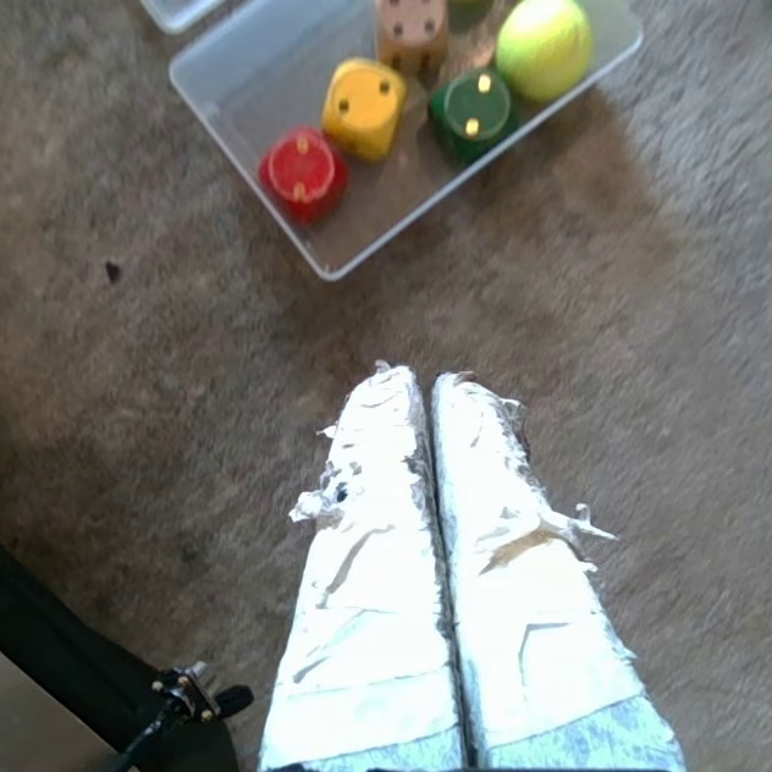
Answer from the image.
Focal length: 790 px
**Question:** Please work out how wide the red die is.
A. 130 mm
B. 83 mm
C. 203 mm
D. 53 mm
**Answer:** D.

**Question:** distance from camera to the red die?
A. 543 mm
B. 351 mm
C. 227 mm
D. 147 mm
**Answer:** A.

